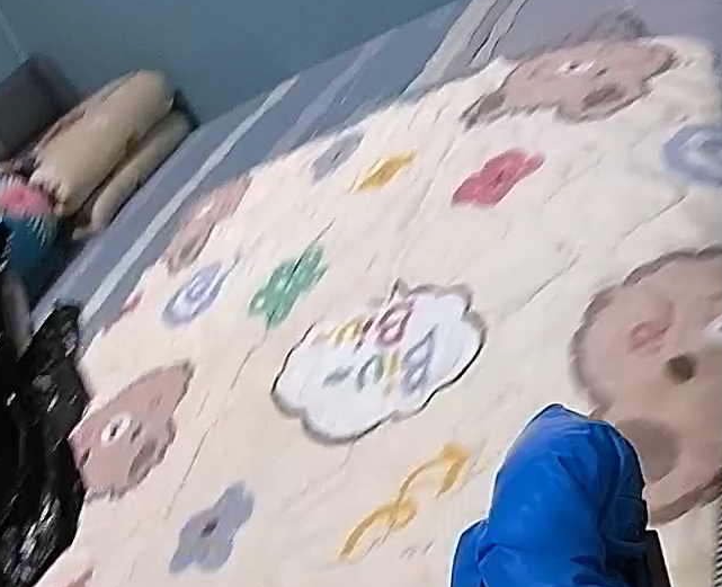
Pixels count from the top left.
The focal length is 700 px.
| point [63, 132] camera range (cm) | 198 |
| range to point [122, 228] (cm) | 173 |
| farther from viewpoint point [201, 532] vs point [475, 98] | point [475, 98] |
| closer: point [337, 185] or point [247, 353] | point [247, 353] |
